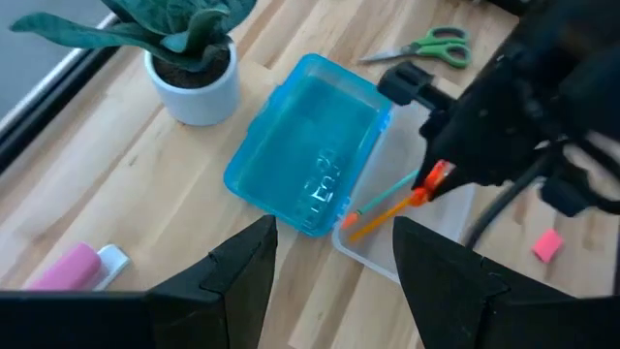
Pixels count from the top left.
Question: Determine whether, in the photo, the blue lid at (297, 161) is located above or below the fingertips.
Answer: In the photo, the blue lid at (297, 161) is above the fingertips.

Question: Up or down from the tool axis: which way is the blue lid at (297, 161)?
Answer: Move down.

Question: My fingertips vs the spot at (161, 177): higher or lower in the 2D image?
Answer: The fingertips are lower in the 2D image.

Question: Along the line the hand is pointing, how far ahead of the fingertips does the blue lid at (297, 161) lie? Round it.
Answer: Something like 28 cm.

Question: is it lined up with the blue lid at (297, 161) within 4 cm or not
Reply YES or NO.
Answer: NO

